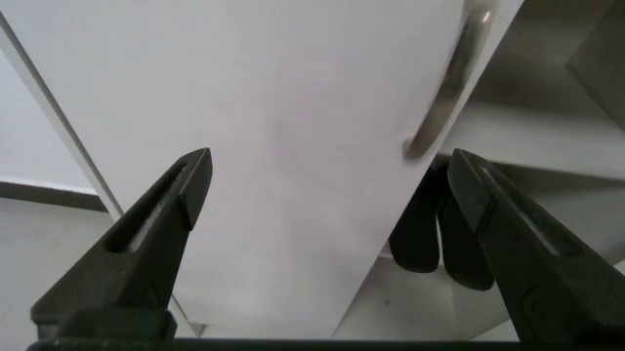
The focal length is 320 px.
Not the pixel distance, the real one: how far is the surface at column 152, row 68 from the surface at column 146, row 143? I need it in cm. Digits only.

8.1

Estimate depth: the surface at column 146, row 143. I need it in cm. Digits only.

29.0

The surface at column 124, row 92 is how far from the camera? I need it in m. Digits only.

0.253

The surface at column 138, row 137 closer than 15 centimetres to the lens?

No.

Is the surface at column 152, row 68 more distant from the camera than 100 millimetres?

Yes.

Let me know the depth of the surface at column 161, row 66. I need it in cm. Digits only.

23.3

